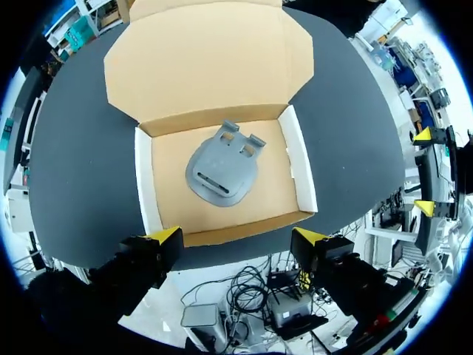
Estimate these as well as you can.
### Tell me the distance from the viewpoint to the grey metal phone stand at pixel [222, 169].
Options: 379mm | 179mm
179mm

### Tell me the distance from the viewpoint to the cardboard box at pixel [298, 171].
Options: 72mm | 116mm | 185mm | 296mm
185mm

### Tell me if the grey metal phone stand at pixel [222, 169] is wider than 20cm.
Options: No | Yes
No

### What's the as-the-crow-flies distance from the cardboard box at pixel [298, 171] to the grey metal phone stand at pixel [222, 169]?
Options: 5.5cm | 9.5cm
9.5cm

